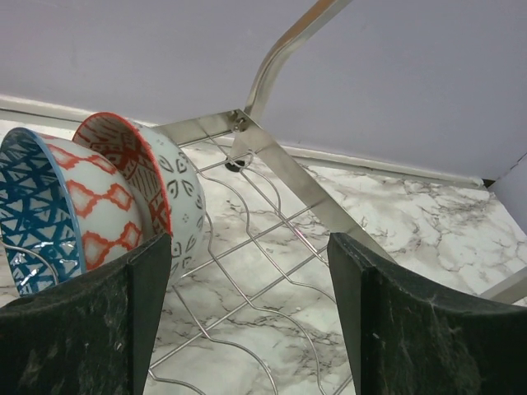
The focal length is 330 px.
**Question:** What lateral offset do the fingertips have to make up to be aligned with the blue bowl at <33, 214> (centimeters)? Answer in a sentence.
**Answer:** Measured sideways from the fingers, the position of the blue bowl at <33, 214> is 14.0 centimeters to the left.

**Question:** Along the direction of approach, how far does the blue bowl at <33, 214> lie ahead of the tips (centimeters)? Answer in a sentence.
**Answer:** In the pointing direction, the distance still to close between the jaws and the blue bowl at <33, 214> is 4.4 centimeters.

